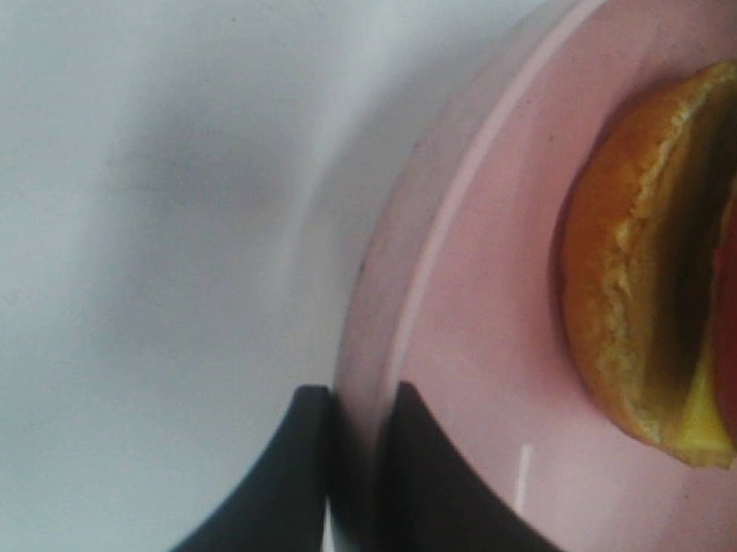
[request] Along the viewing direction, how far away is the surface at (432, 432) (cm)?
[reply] 10 cm
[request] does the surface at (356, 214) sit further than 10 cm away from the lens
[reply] yes
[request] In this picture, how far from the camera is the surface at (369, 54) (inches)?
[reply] 8 in
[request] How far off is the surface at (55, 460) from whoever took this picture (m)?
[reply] 0.16 m
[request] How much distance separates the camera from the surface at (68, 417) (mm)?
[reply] 162 mm
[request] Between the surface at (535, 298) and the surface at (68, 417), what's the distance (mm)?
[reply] 116 mm
